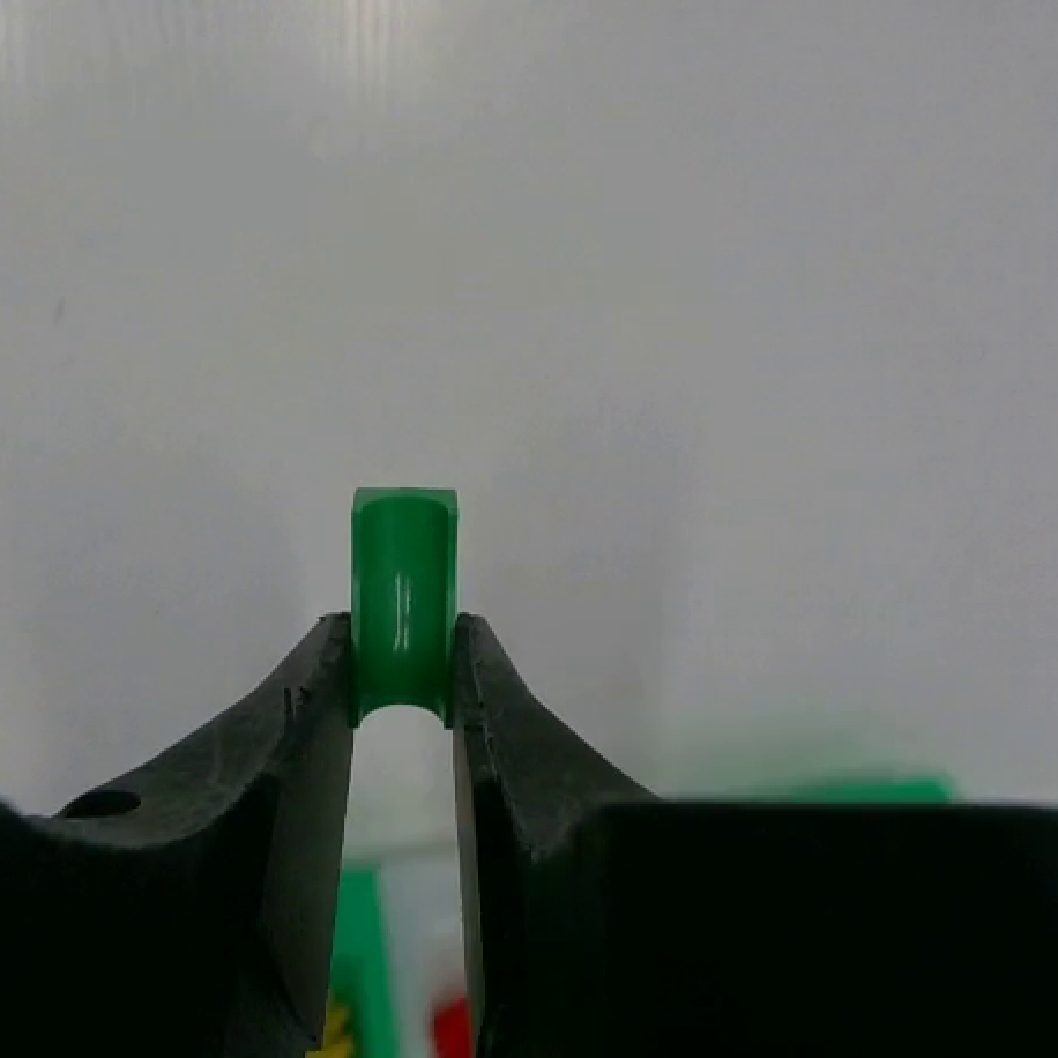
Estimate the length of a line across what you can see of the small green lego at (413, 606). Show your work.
True span ~ 1.6 cm
Edges: (352, 606), (456, 606)
Apparent span = 456 - 352 = 104 px
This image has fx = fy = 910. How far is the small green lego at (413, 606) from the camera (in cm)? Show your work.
Distance from the camera = focal length * true span / apparent span = 910 * 1.6 / 104 = 14.0 cm
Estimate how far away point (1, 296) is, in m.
0.283
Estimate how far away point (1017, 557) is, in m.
0.382
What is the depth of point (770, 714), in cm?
38.4
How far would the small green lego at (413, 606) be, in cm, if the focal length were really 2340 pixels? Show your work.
Distance from the camera = focal length * true span / apparent span = 2340 * 1.6 / 104 = 36.0 cm
